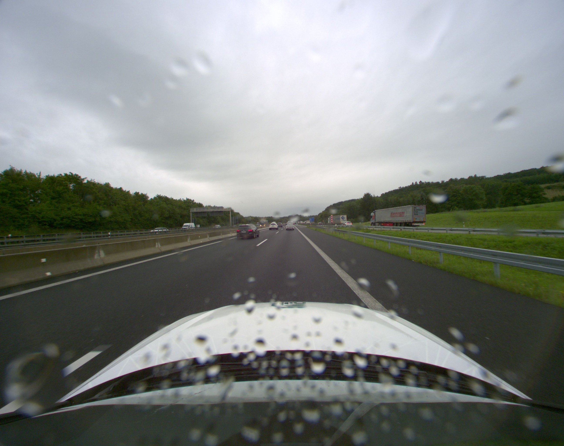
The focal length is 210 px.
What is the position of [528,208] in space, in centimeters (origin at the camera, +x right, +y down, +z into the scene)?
(4494, -232, 3904)

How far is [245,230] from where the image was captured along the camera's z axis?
20.3 metres

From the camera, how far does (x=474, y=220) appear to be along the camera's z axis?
37.9 metres

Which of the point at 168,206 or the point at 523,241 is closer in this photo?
the point at 523,241

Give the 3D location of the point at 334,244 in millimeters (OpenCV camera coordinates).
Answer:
(3274, 1551, 14377)

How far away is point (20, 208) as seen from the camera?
3666cm

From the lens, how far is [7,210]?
3432cm

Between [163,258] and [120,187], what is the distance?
6875 cm

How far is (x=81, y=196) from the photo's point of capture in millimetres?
51306

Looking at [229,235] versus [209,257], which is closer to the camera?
[209,257]

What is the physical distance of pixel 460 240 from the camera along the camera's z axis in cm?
1060

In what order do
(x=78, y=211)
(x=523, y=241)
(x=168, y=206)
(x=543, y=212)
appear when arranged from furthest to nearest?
1. (x=168, y=206)
2. (x=78, y=211)
3. (x=543, y=212)
4. (x=523, y=241)

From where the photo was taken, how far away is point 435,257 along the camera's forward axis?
325 inches

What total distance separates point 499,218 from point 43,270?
50272 millimetres

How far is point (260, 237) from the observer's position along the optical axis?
23.2 meters

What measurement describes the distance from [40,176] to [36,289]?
60.6 metres

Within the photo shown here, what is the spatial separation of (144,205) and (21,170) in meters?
27.9

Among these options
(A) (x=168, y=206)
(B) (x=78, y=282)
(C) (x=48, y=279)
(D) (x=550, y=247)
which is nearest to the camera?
(B) (x=78, y=282)

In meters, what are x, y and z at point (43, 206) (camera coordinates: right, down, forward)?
(-43.38, -2.69, 37.75)

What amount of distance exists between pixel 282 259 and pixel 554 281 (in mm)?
7767

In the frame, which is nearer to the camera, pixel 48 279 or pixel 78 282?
pixel 78 282

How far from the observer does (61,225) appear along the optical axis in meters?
41.6

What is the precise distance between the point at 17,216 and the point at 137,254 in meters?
44.8
